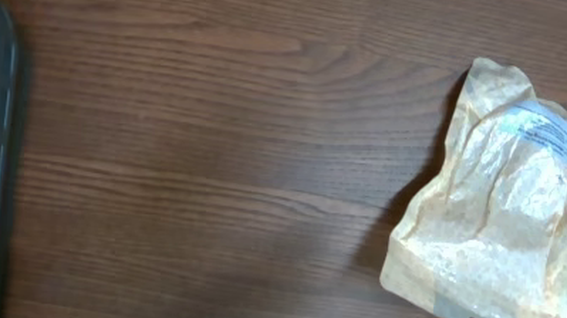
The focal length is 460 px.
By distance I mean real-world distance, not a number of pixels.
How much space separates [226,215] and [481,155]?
8.05 inches

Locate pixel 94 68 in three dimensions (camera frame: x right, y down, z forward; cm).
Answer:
(-14.3, -6.8, 38.2)

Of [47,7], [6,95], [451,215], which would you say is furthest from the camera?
[47,7]

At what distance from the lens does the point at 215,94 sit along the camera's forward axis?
0.380 meters

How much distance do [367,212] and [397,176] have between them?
0.039 m

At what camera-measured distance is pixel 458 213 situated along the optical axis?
1.085 ft

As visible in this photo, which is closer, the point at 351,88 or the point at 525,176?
the point at 525,176

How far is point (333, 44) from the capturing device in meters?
0.385

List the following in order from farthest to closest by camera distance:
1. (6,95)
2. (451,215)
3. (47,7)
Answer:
(47,7) → (6,95) → (451,215)

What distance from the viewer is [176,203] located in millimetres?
371

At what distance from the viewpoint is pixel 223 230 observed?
0.369 meters

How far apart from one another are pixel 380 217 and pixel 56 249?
0.823 feet

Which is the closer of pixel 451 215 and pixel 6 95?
pixel 451 215

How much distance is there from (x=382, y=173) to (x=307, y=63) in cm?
10.9

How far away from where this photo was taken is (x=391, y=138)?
37.7cm

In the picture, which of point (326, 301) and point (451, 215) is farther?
point (326, 301)

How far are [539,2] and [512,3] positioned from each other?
0.026 m

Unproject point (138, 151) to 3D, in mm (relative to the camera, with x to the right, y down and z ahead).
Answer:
(-110, -5, 375)

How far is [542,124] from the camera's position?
0.339 m

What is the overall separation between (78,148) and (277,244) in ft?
0.553

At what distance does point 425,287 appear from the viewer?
11.98 inches

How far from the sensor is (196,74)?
38.2cm

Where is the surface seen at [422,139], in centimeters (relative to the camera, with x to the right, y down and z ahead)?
(11.6, -1.6, 37.7)
